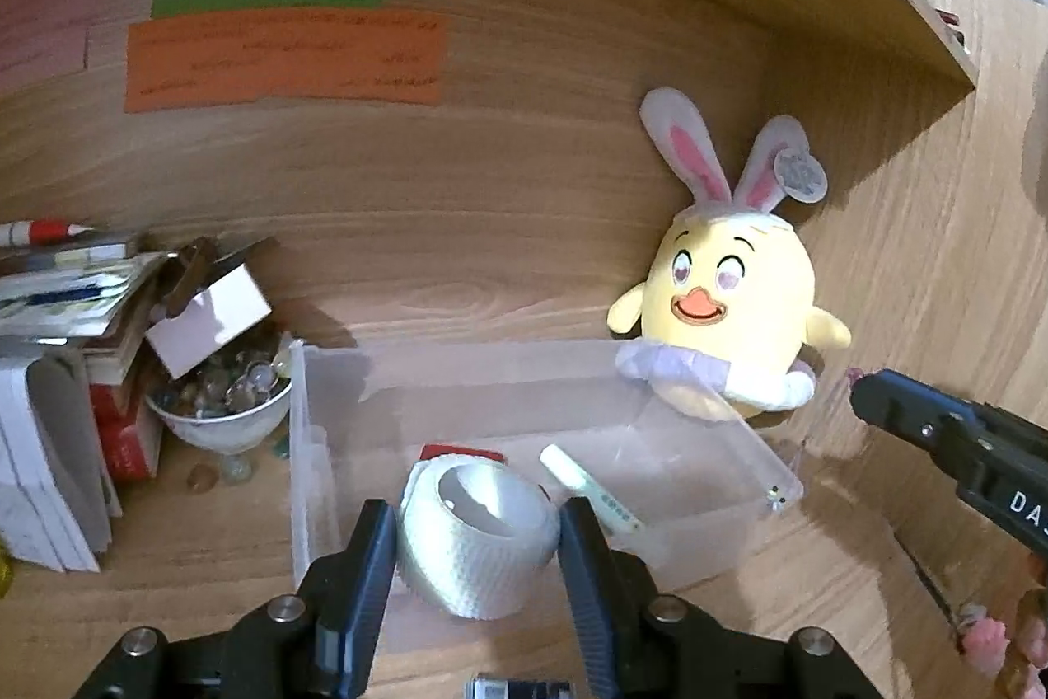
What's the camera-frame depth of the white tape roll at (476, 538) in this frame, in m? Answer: 0.10 m
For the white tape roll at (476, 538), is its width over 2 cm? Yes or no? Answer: yes
